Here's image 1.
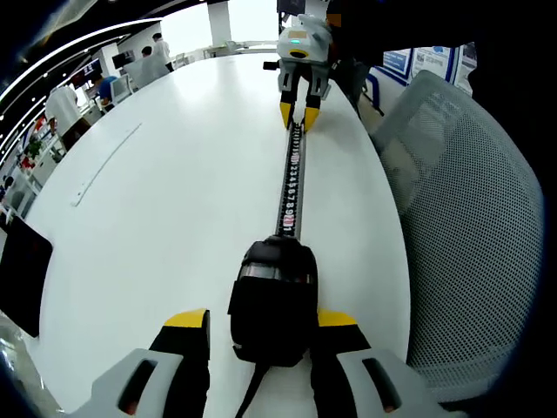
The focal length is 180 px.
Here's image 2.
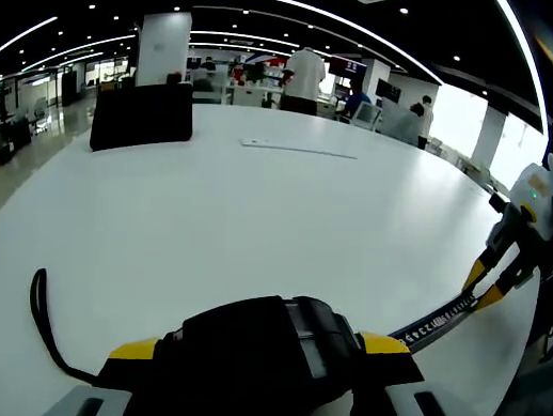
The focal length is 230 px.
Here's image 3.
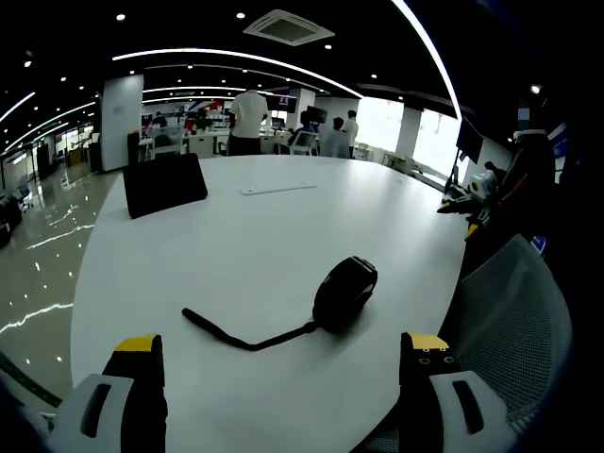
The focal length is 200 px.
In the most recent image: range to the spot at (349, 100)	5331 mm
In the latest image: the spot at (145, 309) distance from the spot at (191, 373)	114 mm
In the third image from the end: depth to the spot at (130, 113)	485 mm
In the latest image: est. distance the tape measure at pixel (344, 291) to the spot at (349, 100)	7177 mm
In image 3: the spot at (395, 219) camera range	592 mm
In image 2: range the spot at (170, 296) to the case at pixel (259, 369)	123 mm
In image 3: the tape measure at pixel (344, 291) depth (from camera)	210 mm
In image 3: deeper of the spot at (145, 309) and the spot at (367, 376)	the spot at (145, 309)
